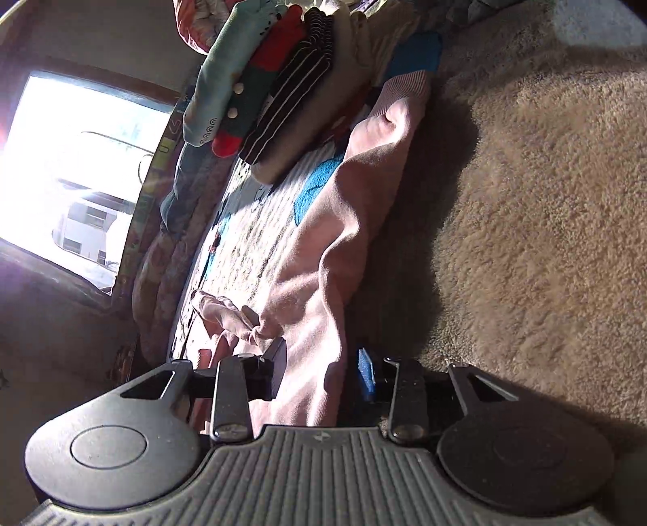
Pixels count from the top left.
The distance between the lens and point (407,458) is 49 mm.
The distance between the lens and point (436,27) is 158 mm.
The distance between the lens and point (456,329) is 105 mm.
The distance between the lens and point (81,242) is 1525 mm.
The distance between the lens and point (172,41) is 1187 mm.
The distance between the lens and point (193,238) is 1233 mm.
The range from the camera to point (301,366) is 146 mm.
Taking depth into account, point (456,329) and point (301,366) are 78 mm apart.
